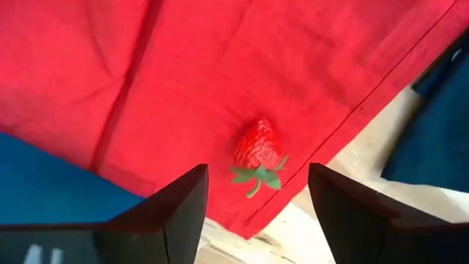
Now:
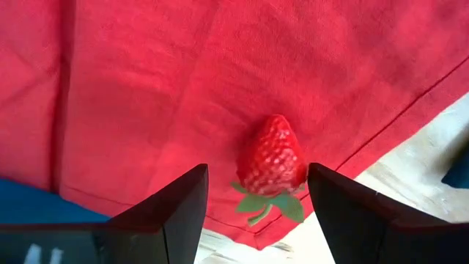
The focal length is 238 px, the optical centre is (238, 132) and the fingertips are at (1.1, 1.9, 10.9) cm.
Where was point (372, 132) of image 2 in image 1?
[327, 134]
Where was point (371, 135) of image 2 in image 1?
[327, 136]
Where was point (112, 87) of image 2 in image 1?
[158, 92]
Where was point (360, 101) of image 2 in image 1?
[316, 111]
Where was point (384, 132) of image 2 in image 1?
[335, 134]
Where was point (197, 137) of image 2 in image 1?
[206, 131]
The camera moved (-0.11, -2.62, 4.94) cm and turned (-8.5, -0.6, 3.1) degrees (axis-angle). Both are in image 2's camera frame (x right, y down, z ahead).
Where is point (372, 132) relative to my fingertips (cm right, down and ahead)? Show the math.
Same point in image 1: (327, 134)
Lens distortion: small
Without the rotation = (327, 134) rotated by (8.5, 0.6, -3.1) degrees = (330, 93)
Disparity in x = 330 − 372 = -42 px
Pixels from centre = 330 − 238 = 92 px
Depth = (focal length × move right − pixels from centre × move ahead) ÷ disparity = (238 × (-0.11) − 92 × 4.94) ÷ (-42) = (-26.18 − 454.48) ÷ (-42) = -480.66 ÷ (-42) = 11.4 cm
Right of the camera = (x − centre x) × depth ÷ focal length = (372 − 238) × 11.4 ÷ 238 = 6.4 cm
Down from the camera = (y − centre y) × depth ÷ focal length = (132 − 132) × 11.4 ÷ 238 = 0.0 cm
From the fingertips = (right, down, depth) − fingertips = (6.4, 0.0, 11.4) − (1.1, 1.9, 10.9) = (5.3, -1.9, 0.5) cm
Between the fingers? no
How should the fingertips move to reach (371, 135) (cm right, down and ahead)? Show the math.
Same point in image 1: (327, 136)
Lens distortion: small
Without the rotation = (327, 136) rotated by (8.5, 0.6, -3.1) degrees = (330, 95)
Disparity in x = 330 − 371 = -41 px
Pixels from centre = 330 − 238 = 92 px
Depth = (focal length × move right − pixels from centre × move ahead) ÷ disparity = (238 × (-0.11) − 92 × 4.94) ÷ (-41) = (-26.18 − 454.48) ÷ (-41) = -480.66 ÷ (-41) = 11.7 cm
Right of the camera = (x − centre x) × depth ÷ focal length = (371 − 238) × 11.7 ÷ 238 = 6.5 cm
Down from the camera = (y − centre y) × depth ÷ focal length = (135 − 132) × 11.7 ÷ 238 = 0.1 cm
From the fingertips = (right, down, depth) − fingertips = (6.5, 0.1, 11.7) − (1.1, 1.9, 10.9) = (5.4, -1.8, 0.8) cm
Between the fingers? no
